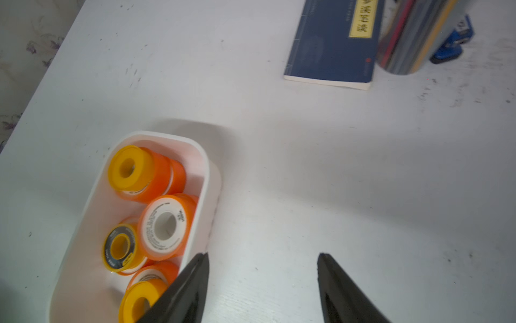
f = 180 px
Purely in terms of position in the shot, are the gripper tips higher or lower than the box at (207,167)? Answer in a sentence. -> In the shot, the gripper tips appear lower than the box at (207,167).
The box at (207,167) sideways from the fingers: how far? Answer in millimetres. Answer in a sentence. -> The TCP must translate sideways to align with the box at (207,167), by 63 millimetres to the left.
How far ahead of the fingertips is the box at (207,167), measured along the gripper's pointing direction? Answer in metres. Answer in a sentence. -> The along-axis distance from the fingertips to the box at (207,167) works out to 0.126 metres.
